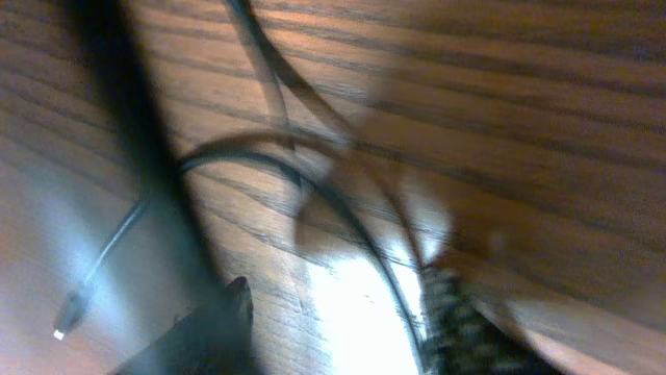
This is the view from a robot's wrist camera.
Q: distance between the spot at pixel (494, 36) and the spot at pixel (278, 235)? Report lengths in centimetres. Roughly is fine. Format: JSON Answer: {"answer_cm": 8}
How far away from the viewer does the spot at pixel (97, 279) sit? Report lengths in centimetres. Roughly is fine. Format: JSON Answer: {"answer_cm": 17}
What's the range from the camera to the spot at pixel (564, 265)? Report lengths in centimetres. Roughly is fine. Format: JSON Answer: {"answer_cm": 8}
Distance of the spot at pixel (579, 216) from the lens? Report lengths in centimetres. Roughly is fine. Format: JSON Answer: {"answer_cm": 8}
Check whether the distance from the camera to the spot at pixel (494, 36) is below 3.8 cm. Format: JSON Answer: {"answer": false}
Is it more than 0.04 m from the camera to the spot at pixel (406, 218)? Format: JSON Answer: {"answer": true}
